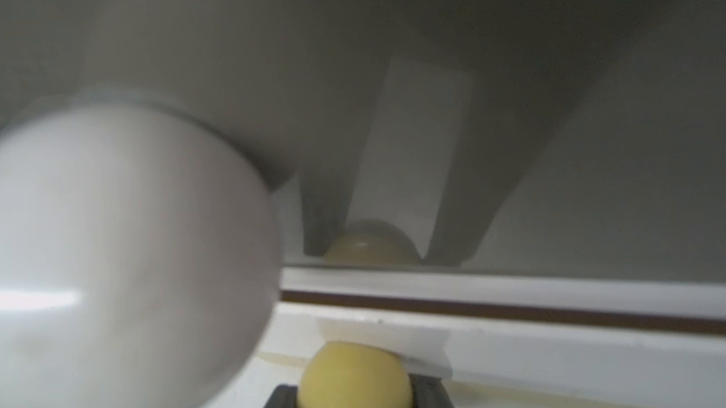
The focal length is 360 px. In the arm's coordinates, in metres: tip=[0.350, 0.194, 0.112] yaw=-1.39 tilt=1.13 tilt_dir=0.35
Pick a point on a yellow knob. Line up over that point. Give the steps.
Yellow knob: at (354, 405)
Spot straight below the gripper: (352, 397)
Error right in the image ≈ 0.005 m
Error up in the image ≈ -0.004 m
Image right, in the arm's axes = (cos(yaw), sin(yaw)) = (cos(-1.39), sin(-1.39)) = (0.180, -0.984)
Image up, in the arm's axes = (-sin(yaw), cos(yaw)) = (0.984, 0.180)
Move = error right × image right + error up × image up = 0.005 × (0.180, -0.984) + (-0.004) × (0.984, 0.180) = (-0.003, -0.006) m
New position = tip + move = (0.350, 0.194) + (-0.003, -0.006) = (0.347, 0.188) m
Distance to move = √((-0.003)² + (-0.006)²) = 0.007 m
Already lined up (within 0.02 m)? 0.007 < 0.02, so yes
